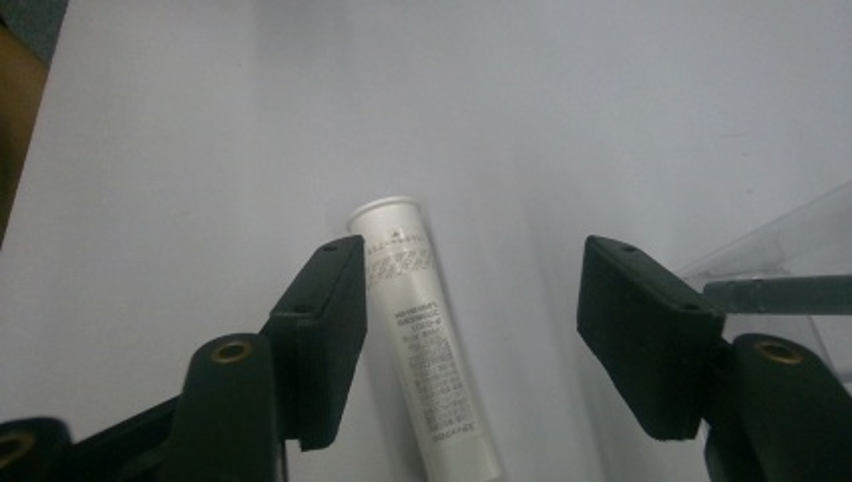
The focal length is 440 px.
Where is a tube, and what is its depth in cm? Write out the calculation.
Location: (422, 336)
Edge pixels: (395, 352), (457, 333)
Size in pixels = √((457 − 395)² + (352 − 333)²) = 65 px
Actual size ≈ 1.9 cm
Distance from the camera = focal length × actual size ÷ size in pixels = 440 × 1.9 ÷ 65 = 12.9 cm
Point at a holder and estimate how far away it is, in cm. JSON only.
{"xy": [794, 250], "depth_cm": 11.4}
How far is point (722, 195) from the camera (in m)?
0.189
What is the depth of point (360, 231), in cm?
14.1
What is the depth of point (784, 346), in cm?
6.6
